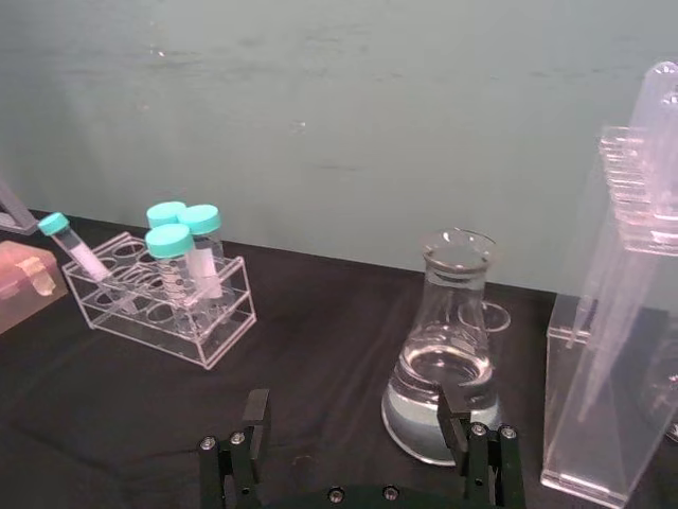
[INFO] the flask located at <445, 366> distance from viewpoint (cm): 25.0
[INFO] depth to the surface at <108, 35> (cm): 89.0
[INFO] the surface at <415, 284> camera range (cm): 46.2
